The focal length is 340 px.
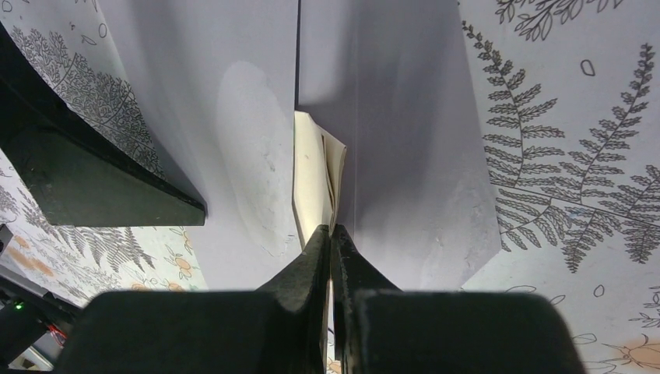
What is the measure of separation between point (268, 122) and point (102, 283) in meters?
0.300

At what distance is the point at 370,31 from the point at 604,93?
67mm

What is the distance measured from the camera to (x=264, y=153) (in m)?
0.148

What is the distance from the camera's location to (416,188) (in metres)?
0.128

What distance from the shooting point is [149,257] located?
0.253 metres

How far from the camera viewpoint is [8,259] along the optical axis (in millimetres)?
406

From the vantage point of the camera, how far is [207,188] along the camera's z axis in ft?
0.582

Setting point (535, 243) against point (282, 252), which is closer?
point (535, 243)

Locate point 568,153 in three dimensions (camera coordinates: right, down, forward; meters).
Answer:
(0.071, -0.011, 0.101)

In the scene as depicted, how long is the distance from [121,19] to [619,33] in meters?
0.170

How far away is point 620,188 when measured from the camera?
3.97 inches

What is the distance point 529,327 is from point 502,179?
3.63 inches

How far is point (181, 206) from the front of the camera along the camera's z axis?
178 mm

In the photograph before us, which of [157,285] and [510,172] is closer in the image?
[510,172]

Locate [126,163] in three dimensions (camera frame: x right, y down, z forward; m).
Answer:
(-0.099, -0.013, 0.160)

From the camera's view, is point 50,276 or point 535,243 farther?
point 50,276

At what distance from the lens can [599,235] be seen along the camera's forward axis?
111mm
